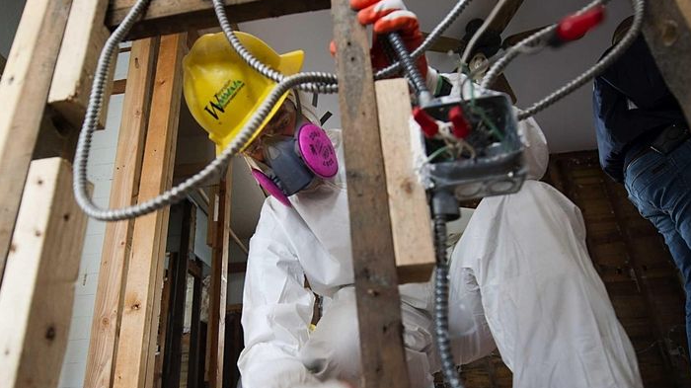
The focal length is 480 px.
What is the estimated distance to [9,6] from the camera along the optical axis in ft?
7.21

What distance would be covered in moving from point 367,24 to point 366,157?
8.3 inches

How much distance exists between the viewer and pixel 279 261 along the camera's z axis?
1419 millimetres

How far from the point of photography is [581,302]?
80 cm

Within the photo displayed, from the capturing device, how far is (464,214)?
1545mm

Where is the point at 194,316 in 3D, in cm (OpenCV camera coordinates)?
(-121, 98, 382)

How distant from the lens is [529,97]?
3.58 meters

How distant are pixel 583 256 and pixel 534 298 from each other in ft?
0.47

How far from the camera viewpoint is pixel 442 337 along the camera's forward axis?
49 cm

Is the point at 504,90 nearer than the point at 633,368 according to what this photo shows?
No

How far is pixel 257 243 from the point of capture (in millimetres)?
1488

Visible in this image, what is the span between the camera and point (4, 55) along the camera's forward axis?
2099 millimetres

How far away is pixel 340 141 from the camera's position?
4.95ft

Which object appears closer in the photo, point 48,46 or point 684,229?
point 48,46

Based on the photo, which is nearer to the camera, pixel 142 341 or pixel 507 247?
pixel 507 247

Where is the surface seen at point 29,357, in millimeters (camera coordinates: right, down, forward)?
(-370, 192, 558)

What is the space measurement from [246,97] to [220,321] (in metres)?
1.85

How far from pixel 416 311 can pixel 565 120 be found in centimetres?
334

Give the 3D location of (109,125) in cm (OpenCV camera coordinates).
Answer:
(-109, -31, 220)

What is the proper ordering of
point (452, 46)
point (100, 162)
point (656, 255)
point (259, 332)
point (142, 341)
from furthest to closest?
point (656, 255), point (452, 46), point (100, 162), point (142, 341), point (259, 332)

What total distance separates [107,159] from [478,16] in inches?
88.1

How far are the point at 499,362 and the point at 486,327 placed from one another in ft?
9.86

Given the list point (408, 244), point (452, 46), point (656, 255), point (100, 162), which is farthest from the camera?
point (656, 255)
